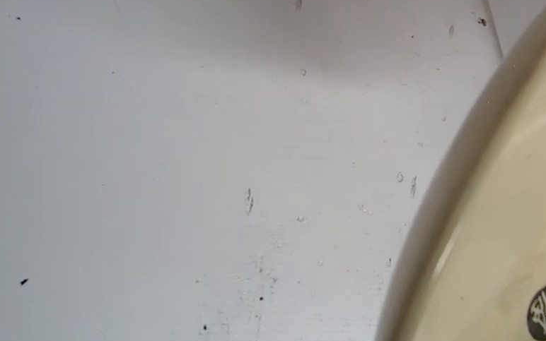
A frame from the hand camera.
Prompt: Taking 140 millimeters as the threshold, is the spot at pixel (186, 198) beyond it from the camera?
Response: yes

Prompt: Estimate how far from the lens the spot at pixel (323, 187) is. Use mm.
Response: 274 millimeters

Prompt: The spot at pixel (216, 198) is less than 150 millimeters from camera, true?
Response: no

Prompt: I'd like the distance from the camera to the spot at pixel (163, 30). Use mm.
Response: 252 millimeters

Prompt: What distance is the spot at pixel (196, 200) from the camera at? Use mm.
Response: 265 millimeters

